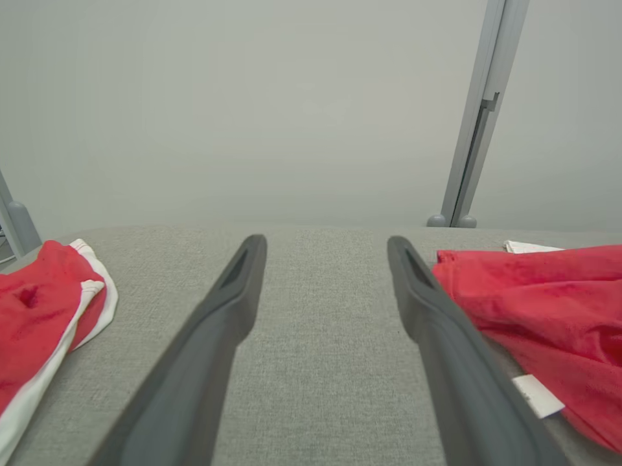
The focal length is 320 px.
Work out how far the garment at (602, 324) is from the camera's viewpoint. I need it in millimetres. A rough figure will do.
167
Compare the depth of the spot at pixel (376, 54) and the spot at pixel (436, 191). Which is farther?
spot at pixel (436, 191)
What's the front-to-back distance from the spot at pixel (97, 316) to the spot at pixel (374, 91), relative to the camera, in millimetres? A rough figure will do.
313
Checking: how far is the garment at (602, 324) from the spot at pixel (96, 63), in millimetres? A rough figure will do.
779
Find the distance between the spot at pixel (293, 133) and the camera. I need it in millimetres. A rough figure will do.
618
Given 700 mm, is the spot at pixel (482, 39) nearer the camera than that?
yep
what is distance of the spot at pixel (96, 63) to the camera
I need it in millimetres. A rough figure will do.
576
